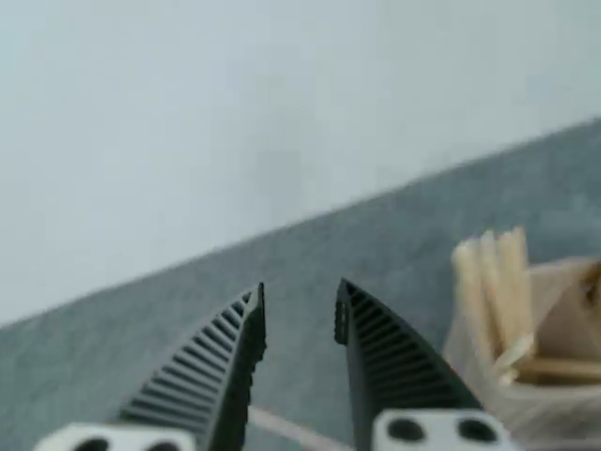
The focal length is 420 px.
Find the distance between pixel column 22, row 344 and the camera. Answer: 44 centimeters
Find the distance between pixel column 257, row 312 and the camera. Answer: 12 centimeters
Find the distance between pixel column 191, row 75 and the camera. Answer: 34 centimeters
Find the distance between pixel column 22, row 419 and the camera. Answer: 38 centimeters
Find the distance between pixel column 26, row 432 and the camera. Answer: 38 centimeters
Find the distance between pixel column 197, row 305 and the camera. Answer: 44 centimeters
